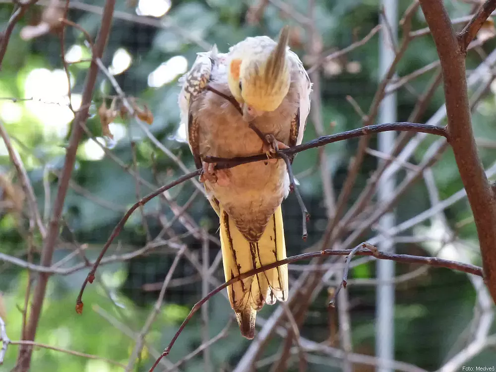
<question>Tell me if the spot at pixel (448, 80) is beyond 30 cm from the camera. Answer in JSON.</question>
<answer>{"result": true}</answer>
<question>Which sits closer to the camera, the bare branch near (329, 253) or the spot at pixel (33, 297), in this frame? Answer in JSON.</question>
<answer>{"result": "bare branch near (329, 253)"}</answer>
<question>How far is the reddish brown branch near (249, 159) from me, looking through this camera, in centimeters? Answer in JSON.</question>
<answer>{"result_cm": 64.7}</answer>
